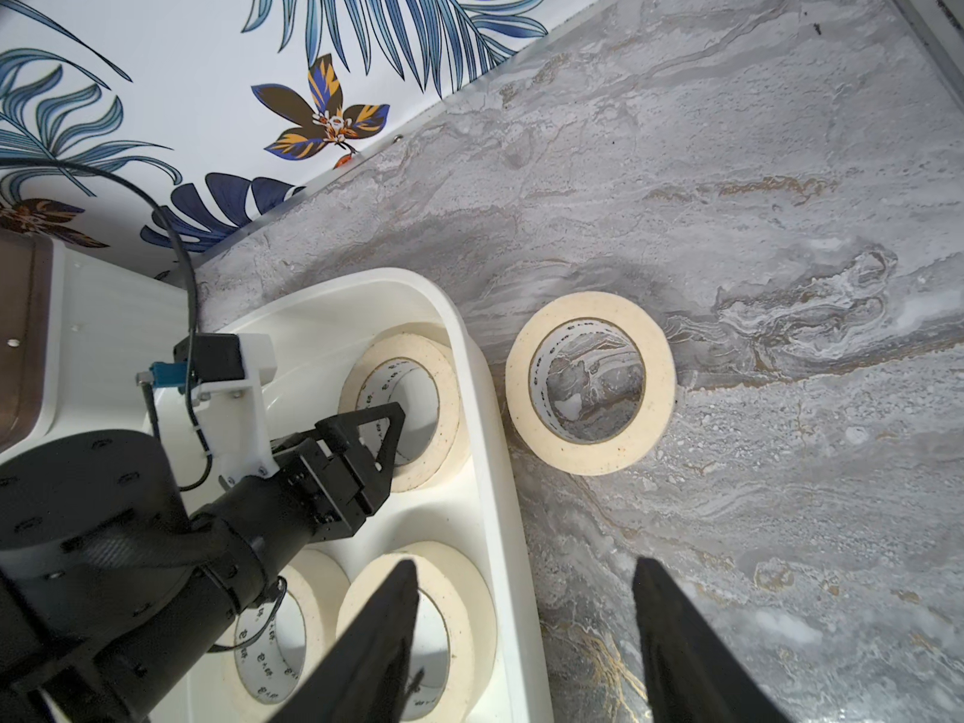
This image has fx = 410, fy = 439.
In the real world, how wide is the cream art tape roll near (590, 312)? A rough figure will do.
Roughly 0.11 m.
